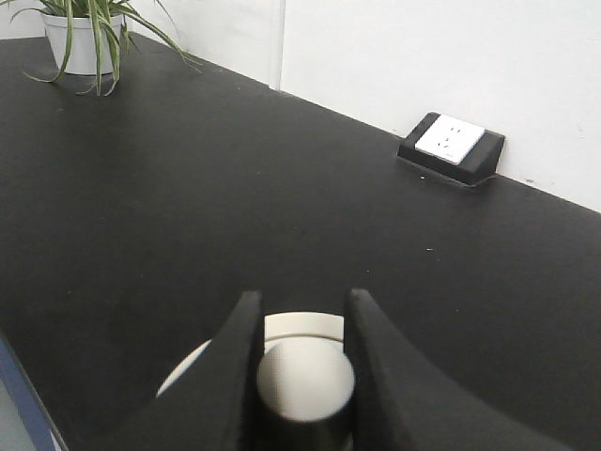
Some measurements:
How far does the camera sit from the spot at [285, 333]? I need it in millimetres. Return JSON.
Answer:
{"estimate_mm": 139}
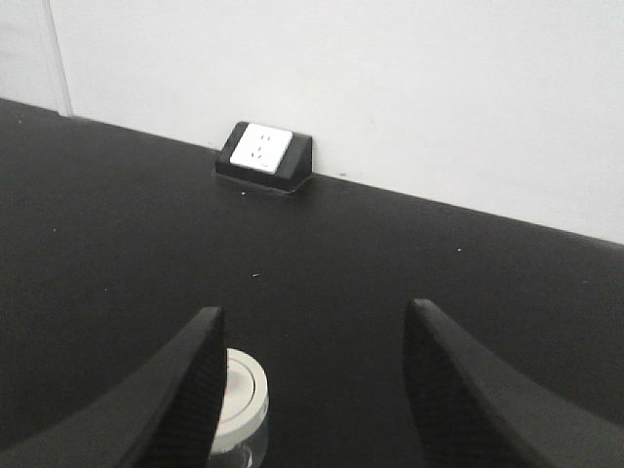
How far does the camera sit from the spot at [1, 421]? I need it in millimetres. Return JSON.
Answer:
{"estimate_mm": 417}
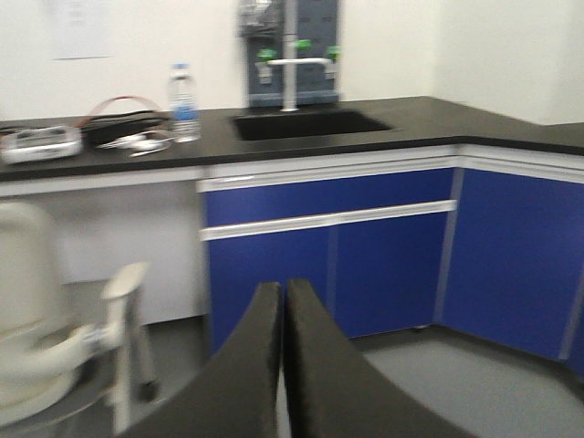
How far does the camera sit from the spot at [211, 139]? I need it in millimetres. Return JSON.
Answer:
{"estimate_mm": 1368}
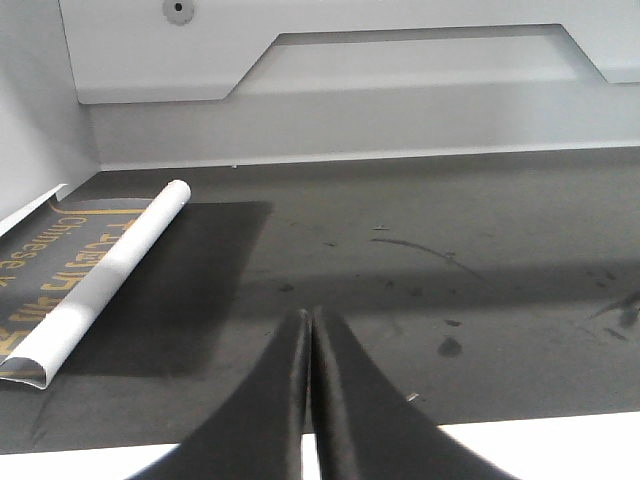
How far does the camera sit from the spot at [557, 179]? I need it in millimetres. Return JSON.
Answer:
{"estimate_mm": 820}
